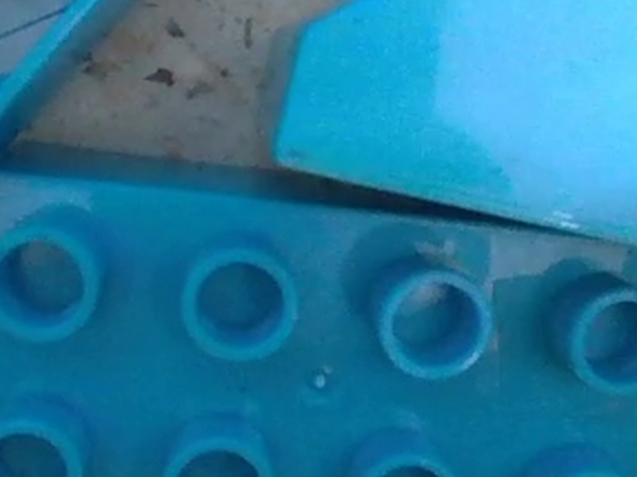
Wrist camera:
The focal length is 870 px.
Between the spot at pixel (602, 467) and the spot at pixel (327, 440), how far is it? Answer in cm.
2.4 cm
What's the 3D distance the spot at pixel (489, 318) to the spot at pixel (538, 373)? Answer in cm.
0.9 cm
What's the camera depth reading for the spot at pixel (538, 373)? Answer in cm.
7.8 cm
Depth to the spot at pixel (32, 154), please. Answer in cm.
8.0 cm
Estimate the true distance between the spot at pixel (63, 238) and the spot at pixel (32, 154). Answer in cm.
1.6 cm
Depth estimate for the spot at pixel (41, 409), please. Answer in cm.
7.3 cm
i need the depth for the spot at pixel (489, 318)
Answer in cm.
7.2 cm
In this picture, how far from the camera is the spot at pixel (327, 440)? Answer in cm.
7.8 cm
